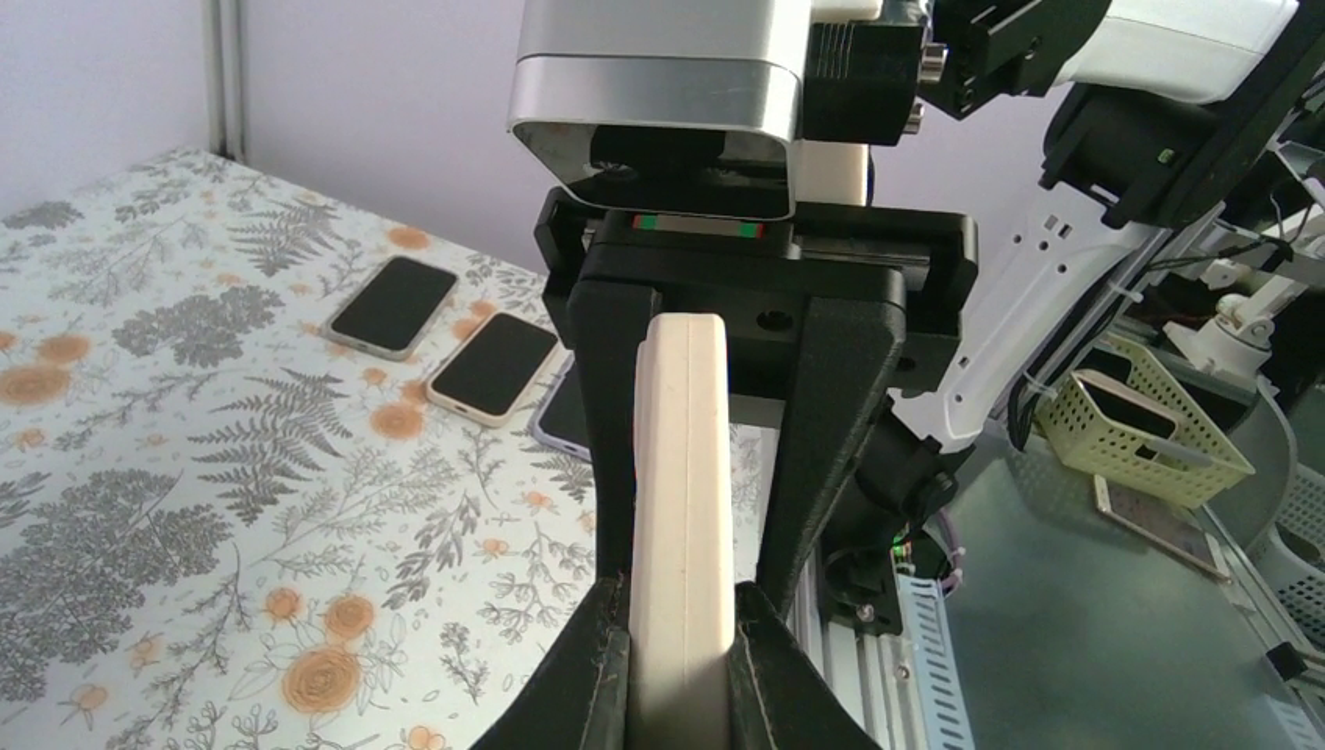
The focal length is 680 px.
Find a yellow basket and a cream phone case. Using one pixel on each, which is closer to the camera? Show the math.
Yellow basket: at (1194, 467), depth ~ 81.0 cm
Cream phone case: at (683, 578), depth ~ 7.9 cm
Depths: 7.9 < 81.0
Closer to the camera: cream phone case
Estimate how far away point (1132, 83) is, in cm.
32.0
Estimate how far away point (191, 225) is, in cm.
65.1
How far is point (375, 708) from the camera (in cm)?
38.0
